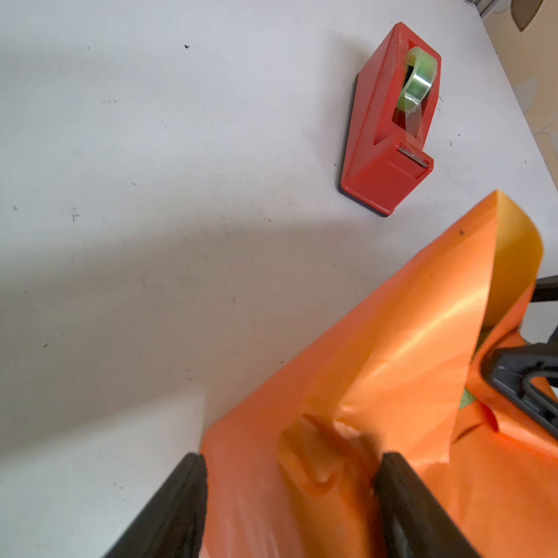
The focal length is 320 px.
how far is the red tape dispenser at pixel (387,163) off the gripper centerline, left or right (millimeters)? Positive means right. 79
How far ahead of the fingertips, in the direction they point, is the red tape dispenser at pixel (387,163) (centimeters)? 21.7
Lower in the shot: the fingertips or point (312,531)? point (312,531)
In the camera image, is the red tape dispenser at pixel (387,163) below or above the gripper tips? above
